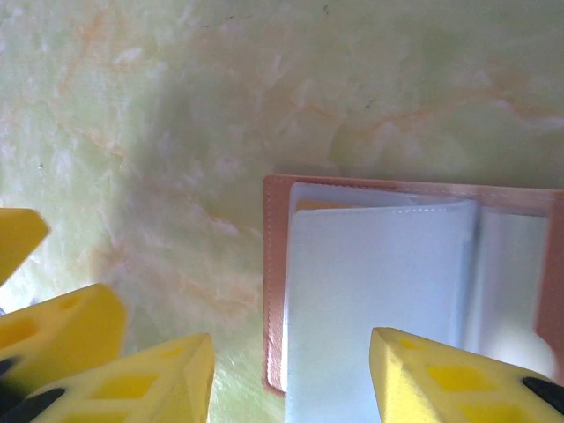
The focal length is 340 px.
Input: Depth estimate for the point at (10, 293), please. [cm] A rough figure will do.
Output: 36
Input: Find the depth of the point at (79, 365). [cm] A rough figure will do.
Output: 9
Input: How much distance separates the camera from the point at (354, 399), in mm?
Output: 139
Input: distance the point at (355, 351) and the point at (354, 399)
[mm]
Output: 22
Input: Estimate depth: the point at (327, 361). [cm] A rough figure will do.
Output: 14
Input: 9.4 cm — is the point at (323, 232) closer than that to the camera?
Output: Nope
